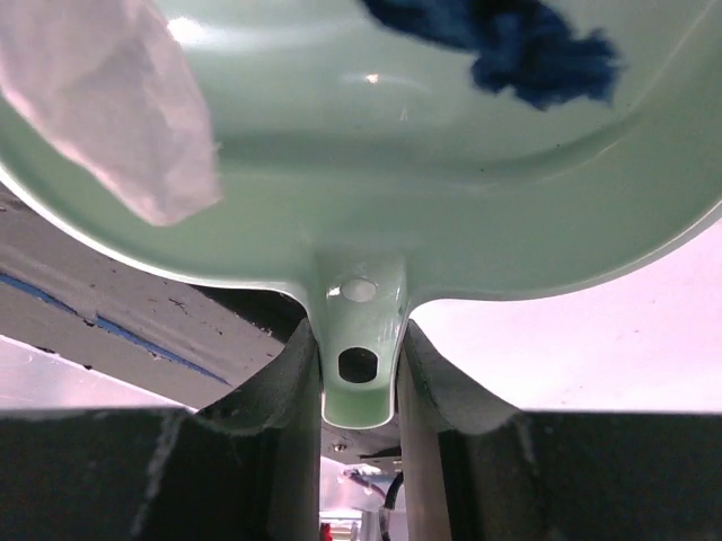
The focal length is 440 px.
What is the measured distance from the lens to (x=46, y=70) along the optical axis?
9.1cm

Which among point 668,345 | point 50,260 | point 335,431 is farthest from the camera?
point 335,431

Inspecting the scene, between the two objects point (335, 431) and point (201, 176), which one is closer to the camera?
point (201, 176)

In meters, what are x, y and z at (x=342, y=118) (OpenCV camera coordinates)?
(-0.004, -0.035, 0.105)

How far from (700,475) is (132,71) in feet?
0.372

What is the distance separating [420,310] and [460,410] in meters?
0.104

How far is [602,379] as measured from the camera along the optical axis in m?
0.219

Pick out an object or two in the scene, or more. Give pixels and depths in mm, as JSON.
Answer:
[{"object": "dustpan", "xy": [361, 179], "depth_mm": 118}, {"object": "white scrap", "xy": [125, 123], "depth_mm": 104}, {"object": "dark blue scrap", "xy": [518, 45], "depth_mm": 89}]

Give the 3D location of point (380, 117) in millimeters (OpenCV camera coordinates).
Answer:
(5, -35, 104)

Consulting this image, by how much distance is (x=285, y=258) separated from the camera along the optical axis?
0.121 m

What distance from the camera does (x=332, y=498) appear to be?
0.540 meters

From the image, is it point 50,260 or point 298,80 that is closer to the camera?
point 298,80

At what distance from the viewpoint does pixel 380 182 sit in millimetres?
118

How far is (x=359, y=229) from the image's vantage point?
12.5 cm

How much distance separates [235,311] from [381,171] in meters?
0.099

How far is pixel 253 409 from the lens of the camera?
7.3 cm

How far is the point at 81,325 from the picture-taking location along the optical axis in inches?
7.71

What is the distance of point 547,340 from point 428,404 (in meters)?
0.134
